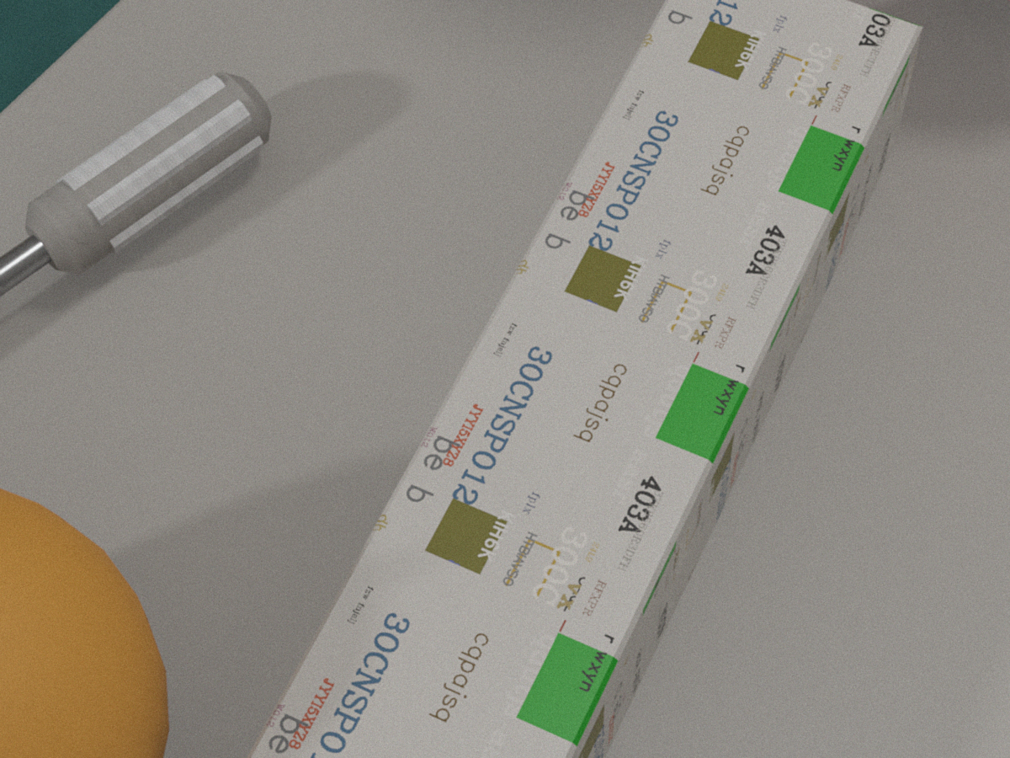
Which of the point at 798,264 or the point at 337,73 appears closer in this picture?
the point at 798,264

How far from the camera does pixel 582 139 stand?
0.419 m

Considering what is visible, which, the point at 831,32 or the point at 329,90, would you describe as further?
the point at 329,90

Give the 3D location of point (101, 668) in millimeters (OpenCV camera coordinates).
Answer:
(-58, 42, 312)

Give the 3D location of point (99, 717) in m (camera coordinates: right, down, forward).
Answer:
(-0.058, 0.049, 0.310)

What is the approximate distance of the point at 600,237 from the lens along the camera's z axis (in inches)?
14.32

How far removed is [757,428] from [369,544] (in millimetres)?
81

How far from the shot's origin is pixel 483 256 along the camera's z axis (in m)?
0.407

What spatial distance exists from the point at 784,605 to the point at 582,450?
5.3cm

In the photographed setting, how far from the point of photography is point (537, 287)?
1.179 feet

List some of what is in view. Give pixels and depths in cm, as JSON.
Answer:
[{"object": "screwdriver", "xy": [140, 178], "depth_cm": 39.8}]

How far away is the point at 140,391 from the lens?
39.5cm

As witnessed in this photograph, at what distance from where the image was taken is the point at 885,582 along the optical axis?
0.373 meters

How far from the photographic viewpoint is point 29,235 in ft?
1.321

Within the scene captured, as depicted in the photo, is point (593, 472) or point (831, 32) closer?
point (593, 472)

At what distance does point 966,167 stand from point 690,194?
2.91 inches

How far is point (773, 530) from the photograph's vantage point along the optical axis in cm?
37.9

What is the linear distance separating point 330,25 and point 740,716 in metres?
0.164
